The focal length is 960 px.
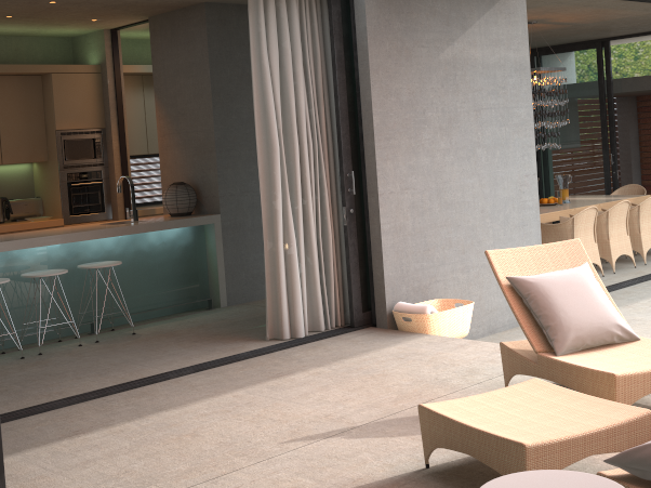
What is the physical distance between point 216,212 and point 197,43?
1.66m

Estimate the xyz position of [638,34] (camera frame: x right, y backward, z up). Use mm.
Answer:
(5141, -15414, 3441)

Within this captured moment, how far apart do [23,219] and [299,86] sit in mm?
4461

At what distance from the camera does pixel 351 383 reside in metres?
6.15

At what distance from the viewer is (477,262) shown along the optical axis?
8547mm

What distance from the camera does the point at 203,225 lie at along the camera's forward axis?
9361 mm

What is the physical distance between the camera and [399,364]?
6572 millimetres

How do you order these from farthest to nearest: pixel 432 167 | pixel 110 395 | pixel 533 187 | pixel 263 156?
pixel 533 187 → pixel 432 167 → pixel 263 156 → pixel 110 395

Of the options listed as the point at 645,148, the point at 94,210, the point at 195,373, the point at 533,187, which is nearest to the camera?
the point at 195,373

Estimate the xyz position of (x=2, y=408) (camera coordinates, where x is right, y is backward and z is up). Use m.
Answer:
(-2.02, -6.11, -1.02)

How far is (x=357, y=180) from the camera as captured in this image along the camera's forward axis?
7.82 m

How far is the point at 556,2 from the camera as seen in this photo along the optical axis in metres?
10.9

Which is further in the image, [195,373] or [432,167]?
[432,167]

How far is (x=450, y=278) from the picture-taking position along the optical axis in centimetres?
830

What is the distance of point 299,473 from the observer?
15.0ft

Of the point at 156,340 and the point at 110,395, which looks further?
the point at 156,340

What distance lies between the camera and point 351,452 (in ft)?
15.8

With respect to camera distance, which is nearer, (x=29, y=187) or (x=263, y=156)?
(x=263, y=156)

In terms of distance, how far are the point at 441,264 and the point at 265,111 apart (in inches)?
81.3

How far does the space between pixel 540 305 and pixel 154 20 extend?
19.2 feet

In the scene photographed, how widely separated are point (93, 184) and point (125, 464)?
244 inches

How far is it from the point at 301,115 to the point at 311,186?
582 millimetres

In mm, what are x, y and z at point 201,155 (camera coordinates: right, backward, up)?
(-1220, -9397, 877)
